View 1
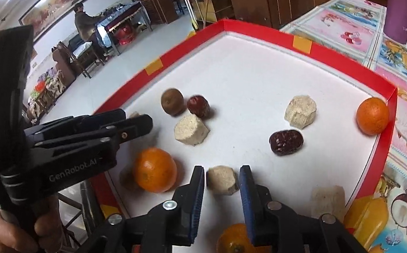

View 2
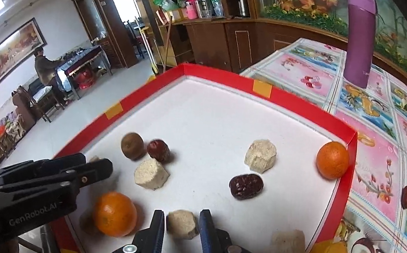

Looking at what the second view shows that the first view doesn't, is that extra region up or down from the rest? up
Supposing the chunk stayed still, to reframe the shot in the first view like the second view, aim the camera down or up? up
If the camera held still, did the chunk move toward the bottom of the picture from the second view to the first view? no
